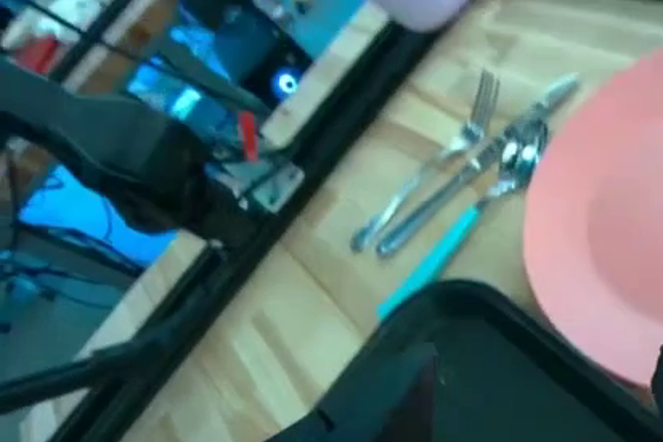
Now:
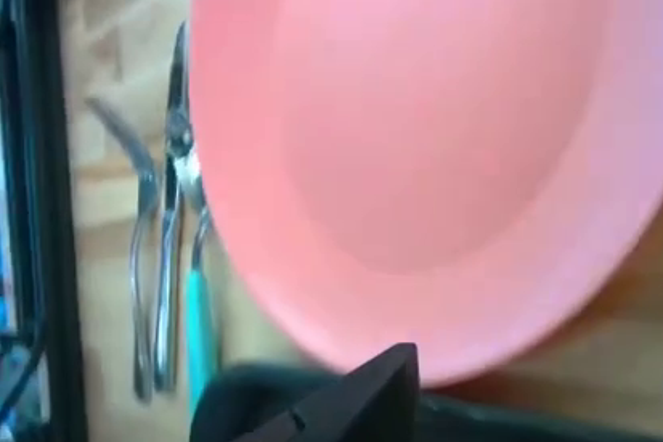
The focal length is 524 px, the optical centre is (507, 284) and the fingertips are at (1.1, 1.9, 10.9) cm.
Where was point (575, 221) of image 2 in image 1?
out of view
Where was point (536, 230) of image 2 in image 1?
out of view
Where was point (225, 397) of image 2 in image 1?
[432, 295]
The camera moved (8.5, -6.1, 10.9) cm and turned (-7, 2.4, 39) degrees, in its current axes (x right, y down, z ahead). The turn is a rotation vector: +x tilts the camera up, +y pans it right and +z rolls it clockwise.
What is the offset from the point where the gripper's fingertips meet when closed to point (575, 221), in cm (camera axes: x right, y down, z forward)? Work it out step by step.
Same point in image 1: out of view, so can't triangulate
Depth ≈ 16.1 cm
Right of the camera = (x - centre x) · depth / focal length = (575 - 507) · 16.1 / 524 = 2.1 cm
Down from the camera = (y - centre y) · depth / focal length = (221 - 284) · 16.1 / 524 = -1.9 cm
Offset = (right, down, depth) - fingertips = (2.1, -1.9, 16.1) - (1.1, 1.9, 10.9) = (1.0, -3.8, 5.2) cm
Would closing now pinch that exact spot? no
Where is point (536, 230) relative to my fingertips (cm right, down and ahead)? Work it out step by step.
Same point in image 1: out of view, so can't triangulate
Depth ≈ 17.1 cm
Right of the camera = (x - centre x) · depth / focal length = (536 - 507) · 17.1 / 524 = 0.9 cm
Down from the camera = (y - centre y) · depth / focal length = (230 - 284) · 17.1 / 524 = -1.8 cm
Offset = (right, down, depth) - fingertips = (0.9, -1.8, 17.1) - (1.1, 1.9, 10.9) = (-0.2, -3.7, 6.2) cm
Would closing now pinch that exact spot? no
